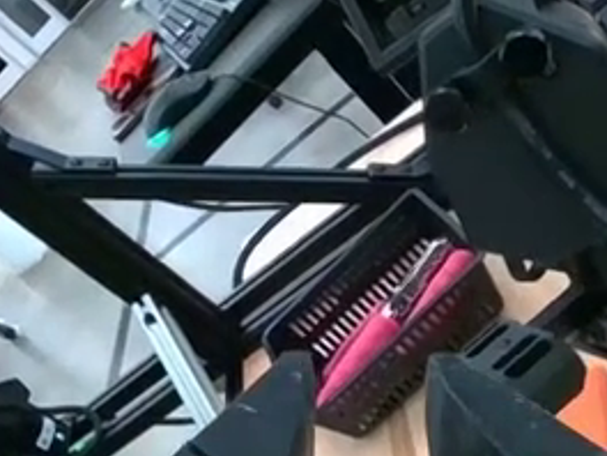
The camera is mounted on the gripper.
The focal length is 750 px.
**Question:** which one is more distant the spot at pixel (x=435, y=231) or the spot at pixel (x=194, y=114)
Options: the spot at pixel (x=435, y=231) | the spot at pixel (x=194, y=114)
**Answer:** the spot at pixel (x=194, y=114)

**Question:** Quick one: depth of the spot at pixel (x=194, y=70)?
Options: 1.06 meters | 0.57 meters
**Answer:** 1.06 meters

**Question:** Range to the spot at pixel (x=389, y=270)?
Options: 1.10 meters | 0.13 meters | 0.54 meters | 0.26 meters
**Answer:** 0.54 meters

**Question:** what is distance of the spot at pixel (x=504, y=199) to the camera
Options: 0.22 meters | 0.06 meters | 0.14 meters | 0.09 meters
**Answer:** 0.22 meters

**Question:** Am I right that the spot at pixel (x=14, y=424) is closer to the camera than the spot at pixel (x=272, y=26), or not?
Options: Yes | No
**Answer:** Yes

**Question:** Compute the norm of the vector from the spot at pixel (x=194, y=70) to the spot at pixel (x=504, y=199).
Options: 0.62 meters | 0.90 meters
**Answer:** 0.90 meters

